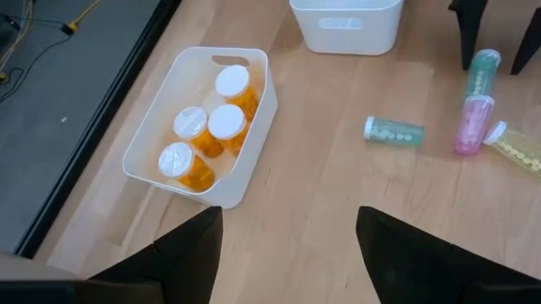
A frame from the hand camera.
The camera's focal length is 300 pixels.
1. Rotate this picture by 180°. Which side is the yellow bottle near (235, 89) on relative to the teal bottle near (385, 131), left or right?
(a) right (b) left
(a) right
2. In the camera image, which way should you not move to go from the teal bottle near (385, 131) toward the pink bottle near (478, 107), left or right?
(a) right (b) left
(b) left
3. If a detector's box for the yellow bottle near (235, 89) landed squarely on the pink bottle near (478, 107), is the box displaced to the right or left of where it belongs?
(a) left (b) right
(b) right
